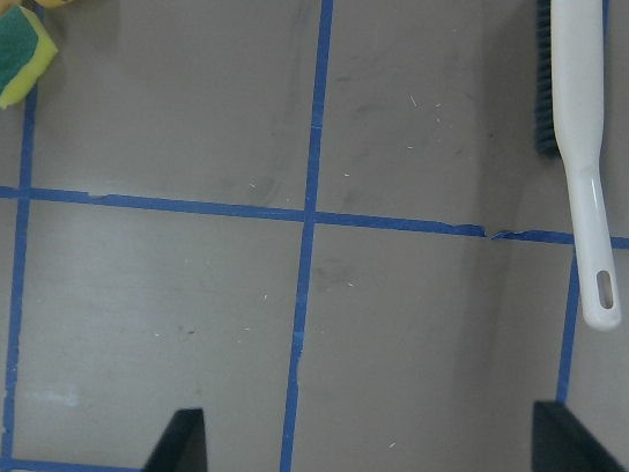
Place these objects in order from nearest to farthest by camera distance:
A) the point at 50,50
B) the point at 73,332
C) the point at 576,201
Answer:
the point at 576,201 → the point at 50,50 → the point at 73,332

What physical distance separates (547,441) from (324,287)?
336 mm

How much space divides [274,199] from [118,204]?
13.3 centimetres

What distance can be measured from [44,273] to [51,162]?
0.10 m

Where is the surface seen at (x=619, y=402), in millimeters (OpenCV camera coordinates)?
(273, 149, 478)

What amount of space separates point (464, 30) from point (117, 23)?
11.53 inches

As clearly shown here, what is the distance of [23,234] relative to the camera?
46.2 cm

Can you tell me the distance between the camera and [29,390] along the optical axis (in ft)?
1.55

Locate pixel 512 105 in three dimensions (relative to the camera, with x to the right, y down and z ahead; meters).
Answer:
(0.170, -0.112, 0.456)

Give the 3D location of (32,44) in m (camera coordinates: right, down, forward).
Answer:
(-0.223, -0.152, 0.425)

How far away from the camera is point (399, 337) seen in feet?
1.55

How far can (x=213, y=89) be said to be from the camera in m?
0.45

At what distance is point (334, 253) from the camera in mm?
465

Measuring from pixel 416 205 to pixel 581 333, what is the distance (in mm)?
186

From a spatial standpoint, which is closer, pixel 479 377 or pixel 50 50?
pixel 50 50

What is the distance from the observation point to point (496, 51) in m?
0.45

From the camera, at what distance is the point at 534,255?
0.47 metres

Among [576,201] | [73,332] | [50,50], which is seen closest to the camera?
[576,201]

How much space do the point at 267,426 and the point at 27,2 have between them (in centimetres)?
41.5

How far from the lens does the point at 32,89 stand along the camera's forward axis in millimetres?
454

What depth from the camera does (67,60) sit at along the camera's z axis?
0.45m

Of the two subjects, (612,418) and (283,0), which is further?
(612,418)

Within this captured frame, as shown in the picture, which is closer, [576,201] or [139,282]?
[576,201]
